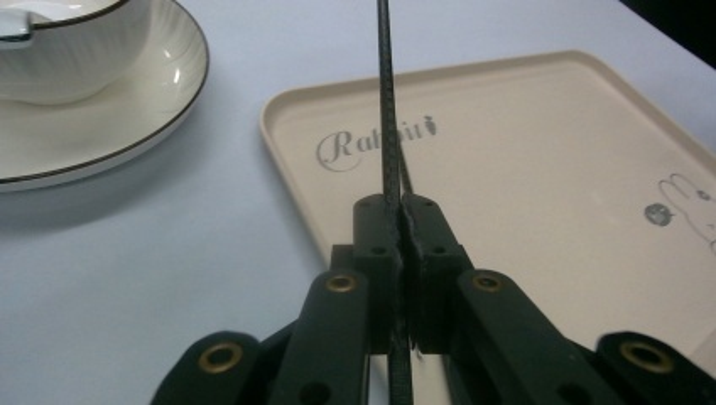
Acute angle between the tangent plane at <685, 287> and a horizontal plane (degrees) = 1
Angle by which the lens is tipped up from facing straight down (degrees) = 36
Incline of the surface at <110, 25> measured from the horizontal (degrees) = 87
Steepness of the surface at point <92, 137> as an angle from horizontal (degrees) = 5
